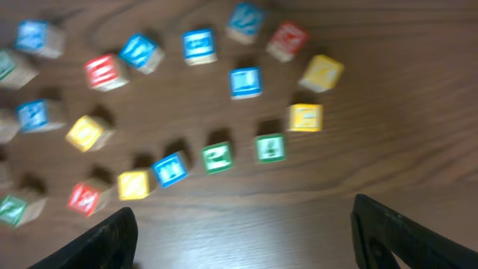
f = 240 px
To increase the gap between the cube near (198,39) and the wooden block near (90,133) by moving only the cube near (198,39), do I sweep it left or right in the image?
Right.

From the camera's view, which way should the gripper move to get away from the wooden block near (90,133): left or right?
Right.

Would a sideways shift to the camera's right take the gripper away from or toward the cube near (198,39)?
Away from.

